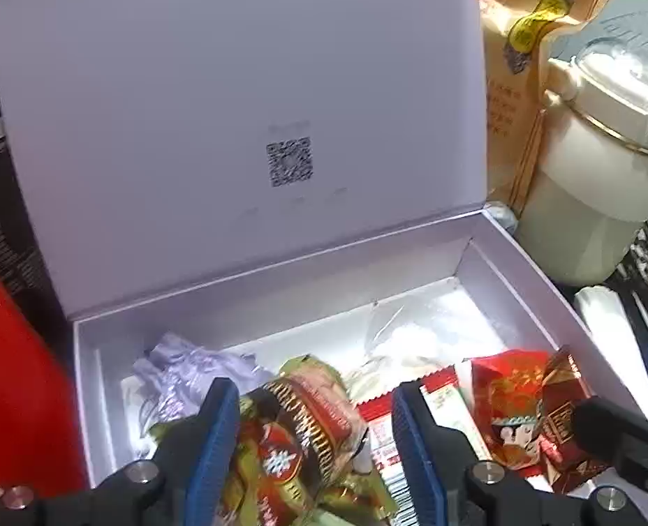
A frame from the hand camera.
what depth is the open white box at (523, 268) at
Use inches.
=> 8.2 in, roughly.
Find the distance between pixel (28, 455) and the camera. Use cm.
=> That's 10.8 cm.
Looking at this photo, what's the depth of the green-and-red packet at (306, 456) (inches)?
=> Its depth is about 5.0 in.
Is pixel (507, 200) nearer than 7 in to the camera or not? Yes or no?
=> no
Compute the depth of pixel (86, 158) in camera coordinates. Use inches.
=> It's about 5.7 in away.
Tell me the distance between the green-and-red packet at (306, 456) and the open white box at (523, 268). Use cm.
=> Somewhere around 15.0 cm.
